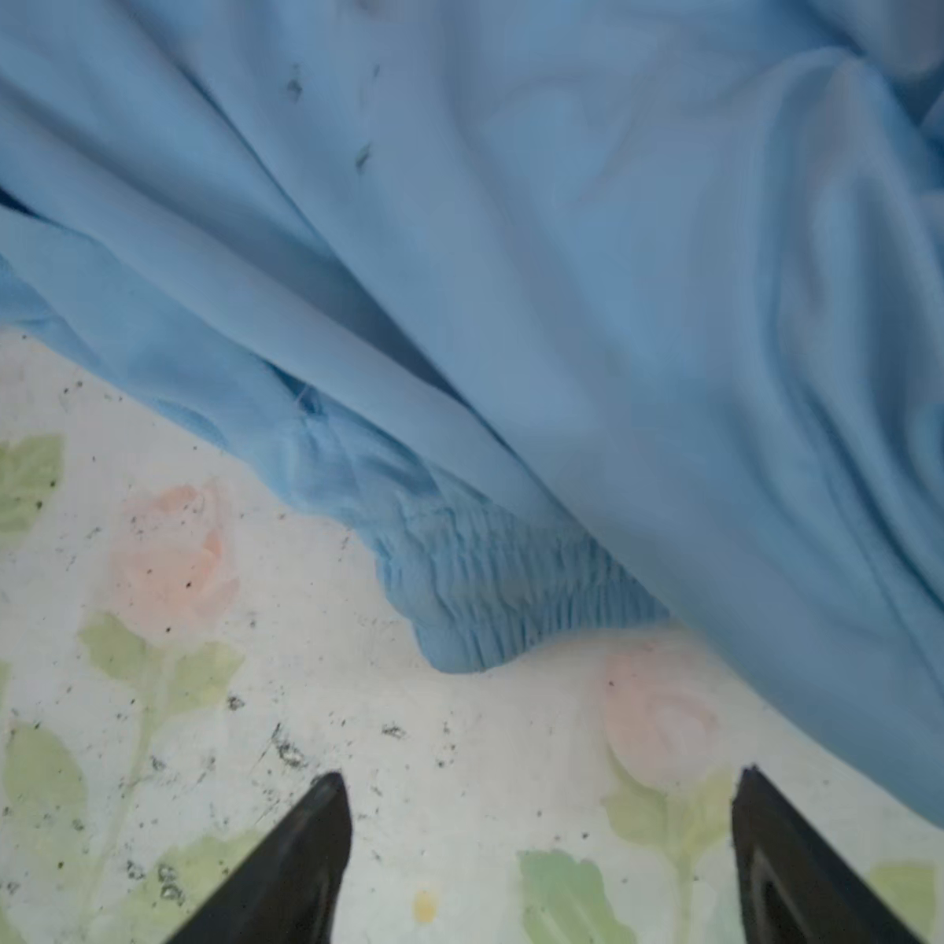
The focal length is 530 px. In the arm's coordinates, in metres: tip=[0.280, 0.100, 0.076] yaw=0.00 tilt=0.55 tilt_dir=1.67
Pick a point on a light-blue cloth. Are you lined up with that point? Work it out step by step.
Light-blue cloth: at (815, 309)
Going straight down, the gripper lands at: (549, 690)
Error right in the picture ≈ 0.055 m
Error up in the picture ≈ 0.085 m
Picture right, in the arm's axes = (cos(yaw), sin(yaw)) = (cos(0.00), sin(0.00)) = (1.000, 0.000)
Picture up, in the arm's axes = (-sin(yaw), cos(yaw)) = (0.000, 1.000)
Move = error right × picture right + error up × picture up = 0.055 × (1.000, 0.000) + 0.085 × (0.000, 1.000) = (0.055, 0.085) m
Goal = tip + move = (0.280, 0.100) + (0.055, 0.085) = (0.335, 0.185) m
Distance to move = √(0.055² + 0.085²) = 0.101 m
Lined up (within 0.02 m)? 0.101 ≥ 0.02, so no
